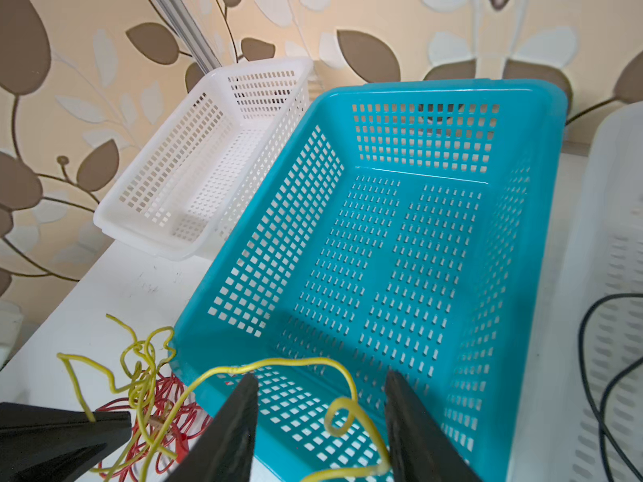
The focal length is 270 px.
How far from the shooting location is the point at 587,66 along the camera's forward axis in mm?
271

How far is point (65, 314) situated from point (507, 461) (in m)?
0.67

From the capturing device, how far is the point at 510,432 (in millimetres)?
145

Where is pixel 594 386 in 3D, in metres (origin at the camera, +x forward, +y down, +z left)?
(0.210, 0.105, -0.210)

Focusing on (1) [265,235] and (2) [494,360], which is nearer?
(2) [494,360]

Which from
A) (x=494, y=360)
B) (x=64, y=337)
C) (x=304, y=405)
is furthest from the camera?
(x=64, y=337)

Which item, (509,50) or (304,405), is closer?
(304,405)

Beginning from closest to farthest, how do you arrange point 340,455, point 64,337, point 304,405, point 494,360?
point 494,360
point 340,455
point 304,405
point 64,337

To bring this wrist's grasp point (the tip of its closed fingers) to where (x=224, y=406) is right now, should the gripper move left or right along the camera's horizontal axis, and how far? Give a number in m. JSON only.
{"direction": "left", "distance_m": 0.026}

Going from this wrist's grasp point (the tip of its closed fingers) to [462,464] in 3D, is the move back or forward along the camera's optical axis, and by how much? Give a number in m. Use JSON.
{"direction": "back", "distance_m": 0.040}

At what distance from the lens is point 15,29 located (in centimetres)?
41.7

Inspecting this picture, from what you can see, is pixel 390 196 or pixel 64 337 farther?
pixel 64 337

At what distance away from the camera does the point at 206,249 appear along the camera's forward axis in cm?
31.5

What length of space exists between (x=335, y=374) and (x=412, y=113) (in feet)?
0.94

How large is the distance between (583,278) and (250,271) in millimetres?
274

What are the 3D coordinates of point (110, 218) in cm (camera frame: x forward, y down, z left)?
(41.9, -3.3, 32.8)

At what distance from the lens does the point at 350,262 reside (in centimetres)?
34.1

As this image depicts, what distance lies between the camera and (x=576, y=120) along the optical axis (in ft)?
1.03

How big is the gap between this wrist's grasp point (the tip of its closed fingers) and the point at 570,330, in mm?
154

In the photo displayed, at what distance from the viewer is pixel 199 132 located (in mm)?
526

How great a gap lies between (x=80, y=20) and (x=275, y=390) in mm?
658

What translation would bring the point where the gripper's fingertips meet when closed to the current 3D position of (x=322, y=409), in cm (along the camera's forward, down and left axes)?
(14.4, 9.0, -0.2)

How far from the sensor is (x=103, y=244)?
612mm

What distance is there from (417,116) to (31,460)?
412 millimetres

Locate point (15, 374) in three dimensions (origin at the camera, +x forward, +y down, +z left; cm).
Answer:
(47.0, 21.4, 52.6)

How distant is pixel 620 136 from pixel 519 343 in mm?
170

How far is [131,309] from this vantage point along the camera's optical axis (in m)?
0.45
